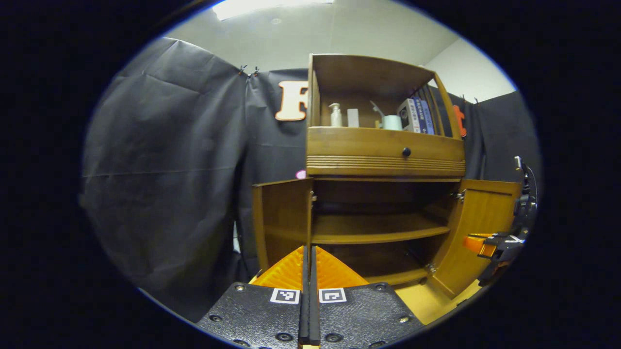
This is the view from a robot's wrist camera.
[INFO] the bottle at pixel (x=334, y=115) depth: 63.8 cm
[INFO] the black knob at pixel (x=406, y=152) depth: 36.3 cm
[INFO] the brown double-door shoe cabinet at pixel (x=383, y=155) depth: 37.9 cm
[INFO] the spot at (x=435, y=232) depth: 37.7 cm
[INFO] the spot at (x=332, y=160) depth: 40.0 cm
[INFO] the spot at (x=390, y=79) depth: 56.1 cm
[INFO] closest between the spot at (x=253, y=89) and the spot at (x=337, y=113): The spot at (x=337, y=113)
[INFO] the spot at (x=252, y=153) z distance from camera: 78.9 cm
